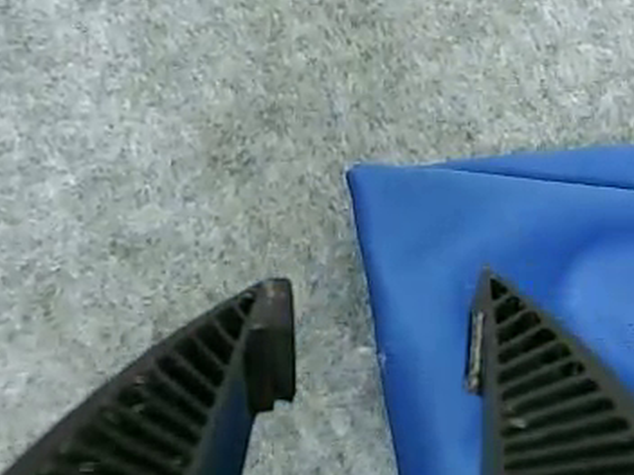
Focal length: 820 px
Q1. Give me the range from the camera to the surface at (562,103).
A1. 0.247m

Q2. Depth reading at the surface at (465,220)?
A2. 0.190m

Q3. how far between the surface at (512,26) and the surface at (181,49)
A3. 0.103m

